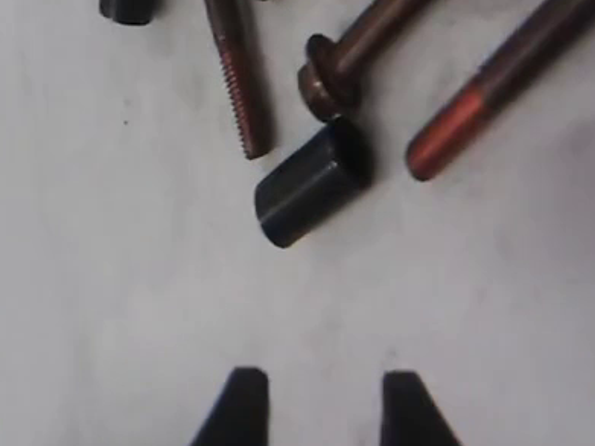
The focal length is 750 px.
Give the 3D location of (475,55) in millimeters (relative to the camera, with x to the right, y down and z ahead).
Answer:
(40, -38, 168)

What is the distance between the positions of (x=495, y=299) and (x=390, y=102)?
5.4cm

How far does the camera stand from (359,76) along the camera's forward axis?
0.184 meters

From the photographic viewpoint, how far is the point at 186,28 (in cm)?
21.8

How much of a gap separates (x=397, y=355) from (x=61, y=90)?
0.142 meters

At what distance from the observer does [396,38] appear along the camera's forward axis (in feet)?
0.578

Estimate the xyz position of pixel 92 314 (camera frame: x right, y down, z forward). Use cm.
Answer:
(-7.3, 3.2, 27.5)

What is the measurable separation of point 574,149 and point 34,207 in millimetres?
195

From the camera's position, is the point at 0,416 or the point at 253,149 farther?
the point at 0,416

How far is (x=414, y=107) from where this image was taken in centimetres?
18.0

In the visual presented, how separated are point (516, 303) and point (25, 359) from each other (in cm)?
20.6

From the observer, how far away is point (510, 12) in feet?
0.527

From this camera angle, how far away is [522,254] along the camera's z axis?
17.2cm

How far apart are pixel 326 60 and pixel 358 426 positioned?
10.5 cm

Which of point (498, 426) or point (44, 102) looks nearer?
point (498, 426)

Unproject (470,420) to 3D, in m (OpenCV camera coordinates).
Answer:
(0.044, 0.051, 0.193)

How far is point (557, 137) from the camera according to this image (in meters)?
0.160

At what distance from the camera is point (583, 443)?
178 mm

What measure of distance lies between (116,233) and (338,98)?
0.355ft

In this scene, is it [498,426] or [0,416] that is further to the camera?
[0,416]

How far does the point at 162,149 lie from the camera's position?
9.27 inches
